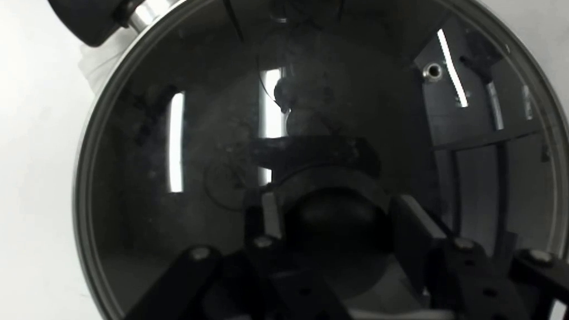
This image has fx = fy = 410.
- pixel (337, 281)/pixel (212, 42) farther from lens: Pixel (212, 42).
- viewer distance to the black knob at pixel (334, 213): 16.1 cm.
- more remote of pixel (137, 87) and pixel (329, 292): Pixel (137, 87).
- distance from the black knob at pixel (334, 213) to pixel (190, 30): 12.3 cm.
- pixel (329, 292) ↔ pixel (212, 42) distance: 16.1 cm.
